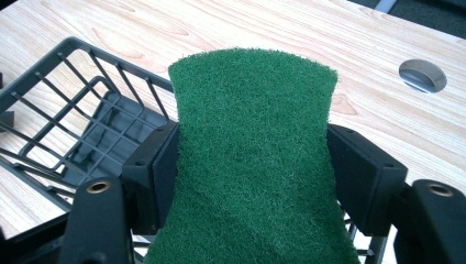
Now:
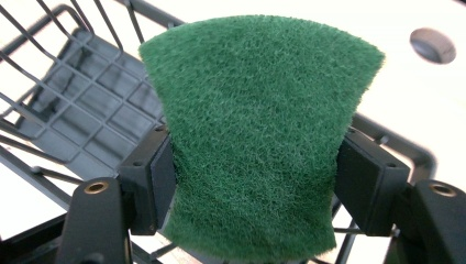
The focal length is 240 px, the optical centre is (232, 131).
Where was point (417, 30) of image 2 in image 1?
[406, 61]
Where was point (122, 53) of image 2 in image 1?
[144, 109]
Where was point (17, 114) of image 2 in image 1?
[63, 166]
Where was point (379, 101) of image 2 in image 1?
[375, 131]
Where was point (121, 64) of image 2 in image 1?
[143, 118]
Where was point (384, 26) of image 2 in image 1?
[374, 61]
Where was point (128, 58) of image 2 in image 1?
[148, 113]
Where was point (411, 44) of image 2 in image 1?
[403, 74]
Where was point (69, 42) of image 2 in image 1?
[102, 104]
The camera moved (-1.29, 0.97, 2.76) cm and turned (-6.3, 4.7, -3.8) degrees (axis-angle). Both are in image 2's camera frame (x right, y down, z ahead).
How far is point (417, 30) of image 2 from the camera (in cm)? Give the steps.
Match in image 1: (406, 61)
Lens distortion: small
Without the rotation = (406, 61) rotated by (6.3, -4.7, 3.8) degrees = (388, 47)
Shift in x = 388 − 417 = -29 px
Pixels from centre = 388 − 232 = 156 px
Depth = (focal length × move right − pixels from centre × move ahead) ÷ shift = (240 × (-1.29) − 156 × 2.76) ÷ (-29) = (-309.6 − 430.56) ÷ (-29) = -740.16 ÷ (-29) = 25.5 cm
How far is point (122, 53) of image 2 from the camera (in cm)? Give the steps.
Match in image 1: (144, 109)
Lens distortion: small
Without the rotation = (144, 109) rotated by (6.3, -4.7, 3.8) degrees = (122, 74)
Shift in y = 74 − 53 = 21 px
Pixels from centre = 74 − 131 = -57 px
Depth = (focal length × move down − pixels from centre × move ahead) ÷ shift = (240 × 0.97 − (-57) × 2.76) ÷ 21 = (232.8 − (-157.32)) ÷ 21 = 390.12 ÷ 21 = 18.6 cm
